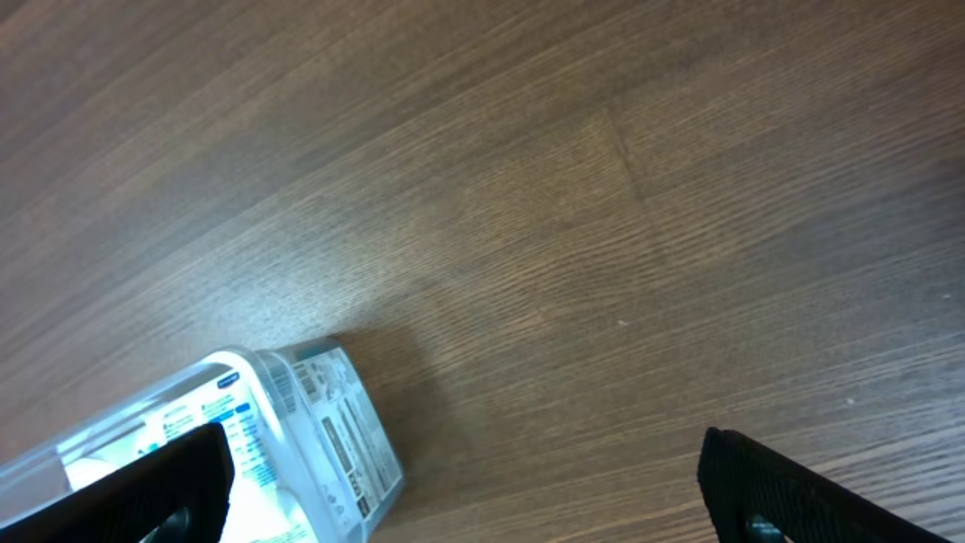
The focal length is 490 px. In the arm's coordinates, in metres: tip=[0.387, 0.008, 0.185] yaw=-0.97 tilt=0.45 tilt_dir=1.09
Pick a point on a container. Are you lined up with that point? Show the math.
Container: at (317, 487)
Going straight down, the gripper lands at: (554, 318)
Error right in the image ≈ -0.105 m
Error up in the image ≈ -0.075 m
Image right, in the arm's axes = (cos(yaw), sin(yaw)) = (cos(-0.97), sin(-0.97)) = (0.565, -0.825)
Image up, in the arm's axes = (-sin(yaw), cos(yaw)) = (0.825, 0.565)
Move = error right × image right + error up × image up = -0.105 × (0.565, -0.825) + (-0.075) × (0.825, 0.565) = (-0.121, 0.044) m
New position = tip + move = (0.387, 0.008) + (-0.121, 0.044) = (0.266, 0.052) m
Length of the move = √((-0.121)² + 0.044²) = 0.129 m
Lined up (within 0.02 m)? 0.129 ≥ 0.02, so no
